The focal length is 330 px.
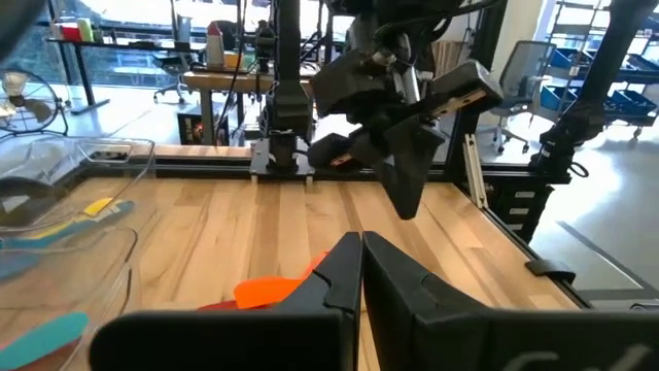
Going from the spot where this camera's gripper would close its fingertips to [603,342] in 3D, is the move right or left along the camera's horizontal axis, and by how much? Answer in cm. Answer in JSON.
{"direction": "right", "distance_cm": 1.9}

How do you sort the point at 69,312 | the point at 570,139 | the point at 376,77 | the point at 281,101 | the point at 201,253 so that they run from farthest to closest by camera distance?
the point at 570,139 > the point at 281,101 > the point at 201,253 > the point at 69,312 > the point at 376,77

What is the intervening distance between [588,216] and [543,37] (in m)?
2.29

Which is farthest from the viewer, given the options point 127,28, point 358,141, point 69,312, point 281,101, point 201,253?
point 127,28

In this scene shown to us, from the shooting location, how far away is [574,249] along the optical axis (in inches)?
79.82

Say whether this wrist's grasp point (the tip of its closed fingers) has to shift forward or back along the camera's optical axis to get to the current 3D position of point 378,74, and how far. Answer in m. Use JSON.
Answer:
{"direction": "forward", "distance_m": 0.159}

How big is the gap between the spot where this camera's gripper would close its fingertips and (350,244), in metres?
0.02

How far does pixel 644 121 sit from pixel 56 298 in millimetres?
5591

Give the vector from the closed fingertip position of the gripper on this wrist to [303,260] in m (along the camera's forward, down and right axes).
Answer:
(0.338, 0.077, -0.048)

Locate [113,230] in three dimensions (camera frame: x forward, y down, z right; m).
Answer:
(0.477, 0.060, -0.314)

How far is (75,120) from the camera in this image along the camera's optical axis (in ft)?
10.93

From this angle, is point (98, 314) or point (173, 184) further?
point (173, 184)

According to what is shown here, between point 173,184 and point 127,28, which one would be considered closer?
point 173,184

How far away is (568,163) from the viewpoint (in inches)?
28.72

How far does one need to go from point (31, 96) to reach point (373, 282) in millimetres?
4099

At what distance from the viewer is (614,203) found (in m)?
2.66

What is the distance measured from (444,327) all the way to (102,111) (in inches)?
175.01

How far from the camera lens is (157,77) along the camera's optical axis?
3.80 meters

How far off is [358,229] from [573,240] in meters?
2.22

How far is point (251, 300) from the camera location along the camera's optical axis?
1.142 ft

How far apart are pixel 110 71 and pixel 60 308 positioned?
4263 mm

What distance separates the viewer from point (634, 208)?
260.6 cm

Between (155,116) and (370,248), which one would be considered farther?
(155,116)

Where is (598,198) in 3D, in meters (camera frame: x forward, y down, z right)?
(2.725, 0.079, 2.207)

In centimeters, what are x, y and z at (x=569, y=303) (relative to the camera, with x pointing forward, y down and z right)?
(40.5, 14.1, 29.3)

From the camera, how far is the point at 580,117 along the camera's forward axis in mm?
666

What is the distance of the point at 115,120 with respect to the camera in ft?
11.12
